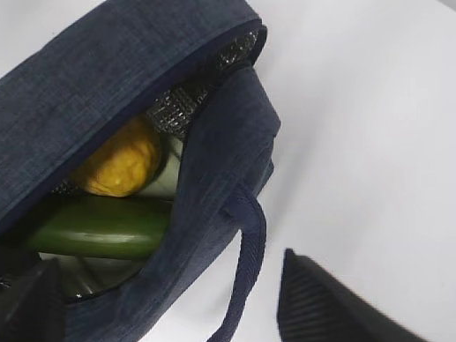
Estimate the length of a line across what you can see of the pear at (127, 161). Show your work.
Actual size ≈ 6.0 cm
Endpoints: (92, 193), (159, 133)
Size in pixels = √((159 - 92)² + (193 - 133)²) = 90 px
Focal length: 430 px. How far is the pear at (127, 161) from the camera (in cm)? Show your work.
Distance from the camera = focal length × actual size / size in pixels = 430 × 6.0 / 90 = 28.7 cm
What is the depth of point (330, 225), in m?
0.379
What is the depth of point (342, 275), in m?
0.373
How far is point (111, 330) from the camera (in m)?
0.196
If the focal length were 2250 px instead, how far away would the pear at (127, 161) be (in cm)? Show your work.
Distance from the camera = focal length × actual size / size in pixels = 2250 × 6.0 / 90 = 150.0 cm
